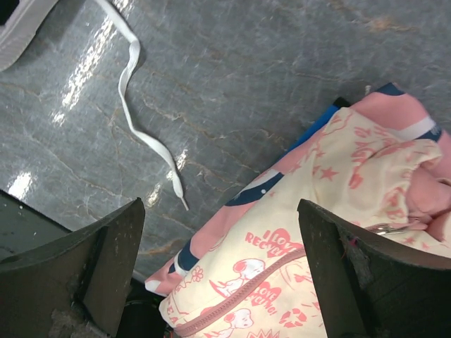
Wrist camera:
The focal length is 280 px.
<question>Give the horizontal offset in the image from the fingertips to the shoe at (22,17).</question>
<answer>Left 15.1 centimeters.</answer>
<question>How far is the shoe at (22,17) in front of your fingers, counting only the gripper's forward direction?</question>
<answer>About 14.4 centimeters.</answer>
